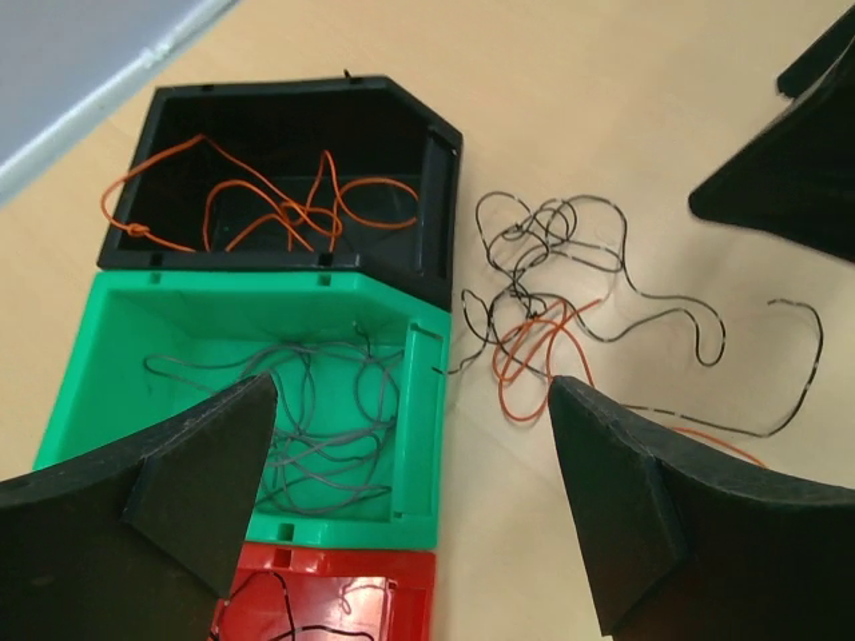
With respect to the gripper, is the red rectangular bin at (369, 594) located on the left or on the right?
left
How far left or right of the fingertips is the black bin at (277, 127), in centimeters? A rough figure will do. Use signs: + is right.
-9
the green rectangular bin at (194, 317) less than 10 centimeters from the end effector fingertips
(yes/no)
no
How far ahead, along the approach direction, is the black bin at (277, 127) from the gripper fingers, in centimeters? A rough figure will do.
21
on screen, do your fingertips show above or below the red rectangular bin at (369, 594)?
above
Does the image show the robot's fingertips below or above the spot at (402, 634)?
above
